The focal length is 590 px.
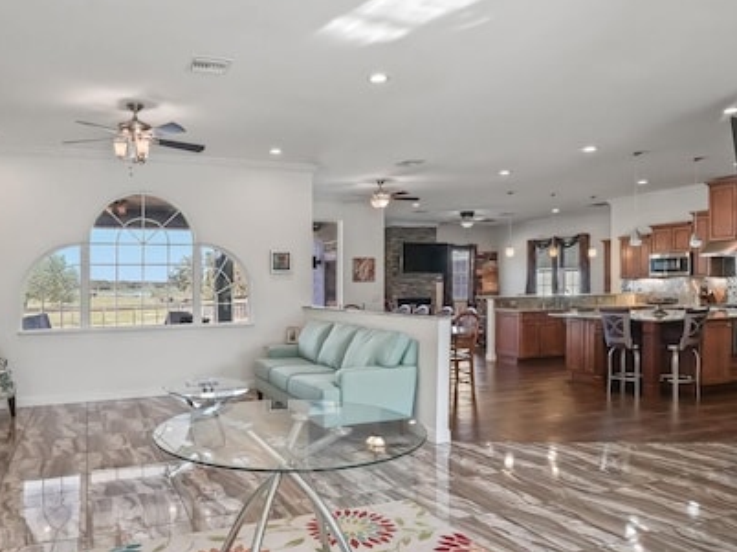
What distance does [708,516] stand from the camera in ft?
11.9

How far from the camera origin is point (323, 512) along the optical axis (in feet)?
8.38

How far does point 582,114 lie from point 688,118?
1.05 meters

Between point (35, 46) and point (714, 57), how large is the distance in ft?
15.0

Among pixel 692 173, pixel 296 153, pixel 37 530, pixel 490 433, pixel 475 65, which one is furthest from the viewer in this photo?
pixel 692 173

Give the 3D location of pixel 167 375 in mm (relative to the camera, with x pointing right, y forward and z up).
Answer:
(-2422, 6887, -1189)

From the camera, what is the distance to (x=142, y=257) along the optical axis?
6821 mm

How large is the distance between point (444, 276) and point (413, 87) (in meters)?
9.93

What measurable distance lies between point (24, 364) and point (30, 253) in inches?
48.0

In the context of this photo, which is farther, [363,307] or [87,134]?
[363,307]

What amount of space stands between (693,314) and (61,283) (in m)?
7.27

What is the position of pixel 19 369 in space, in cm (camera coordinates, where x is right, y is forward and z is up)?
(-384, 612, -103)

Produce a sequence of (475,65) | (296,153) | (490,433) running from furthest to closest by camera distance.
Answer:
(296,153)
(490,433)
(475,65)

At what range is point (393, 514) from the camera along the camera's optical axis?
350 centimetres

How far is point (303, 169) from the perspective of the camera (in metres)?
7.65

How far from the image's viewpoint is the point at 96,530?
311 centimetres

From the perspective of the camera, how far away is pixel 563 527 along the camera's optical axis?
3388 millimetres

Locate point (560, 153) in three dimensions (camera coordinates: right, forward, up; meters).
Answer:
(2.23, 7.41, 1.46)

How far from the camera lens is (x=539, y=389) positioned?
782 cm

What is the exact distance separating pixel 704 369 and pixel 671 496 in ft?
13.7

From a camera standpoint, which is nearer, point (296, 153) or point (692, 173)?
point (296, 153)

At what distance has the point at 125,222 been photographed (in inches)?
264
